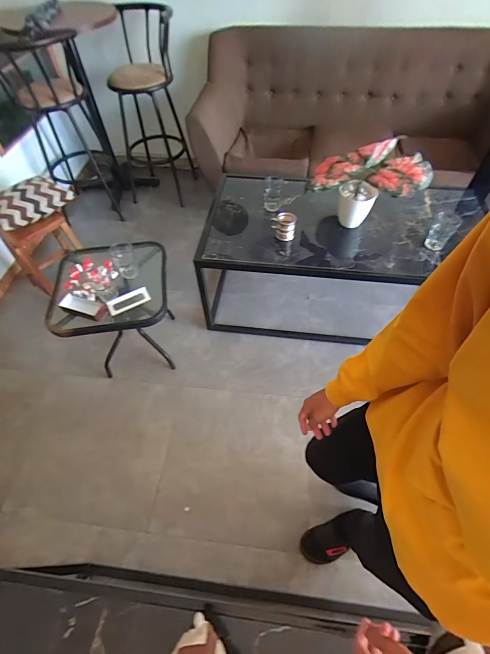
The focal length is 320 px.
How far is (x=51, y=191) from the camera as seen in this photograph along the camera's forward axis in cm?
158.0

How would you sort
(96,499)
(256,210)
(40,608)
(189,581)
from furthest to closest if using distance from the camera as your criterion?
(256,210) > (96,499) > (189,581) > (40,608)

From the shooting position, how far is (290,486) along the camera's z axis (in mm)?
1273

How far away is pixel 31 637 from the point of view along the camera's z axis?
67.0 cm

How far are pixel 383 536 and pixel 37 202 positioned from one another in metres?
1.864

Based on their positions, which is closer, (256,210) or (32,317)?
(256,210)

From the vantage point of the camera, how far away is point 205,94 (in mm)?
1623

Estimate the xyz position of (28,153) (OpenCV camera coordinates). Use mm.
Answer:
(-1424, -1141, 2128)

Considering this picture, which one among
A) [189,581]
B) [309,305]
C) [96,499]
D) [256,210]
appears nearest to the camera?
[189,581]

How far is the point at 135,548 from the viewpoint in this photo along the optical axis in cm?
116.9

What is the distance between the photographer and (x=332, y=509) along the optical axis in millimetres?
1209

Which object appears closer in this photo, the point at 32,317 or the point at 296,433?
the point at 296,433

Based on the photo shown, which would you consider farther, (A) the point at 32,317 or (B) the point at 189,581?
(A) the point at 32,317

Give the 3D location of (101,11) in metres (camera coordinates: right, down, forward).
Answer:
(-0.749, -1.642, 1.689)

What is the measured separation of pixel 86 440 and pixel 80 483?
0.167 meters

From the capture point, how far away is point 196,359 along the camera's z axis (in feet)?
5.241

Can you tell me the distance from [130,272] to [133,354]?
0.474 metres

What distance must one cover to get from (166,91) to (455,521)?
232.8 cm

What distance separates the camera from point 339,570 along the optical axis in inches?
43.91

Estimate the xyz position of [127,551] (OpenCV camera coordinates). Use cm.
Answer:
(-42.3, 80.6, 116.2)

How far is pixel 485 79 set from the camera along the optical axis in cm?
161.9

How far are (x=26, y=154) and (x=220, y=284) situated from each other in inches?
62.80

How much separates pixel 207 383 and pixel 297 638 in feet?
3.247
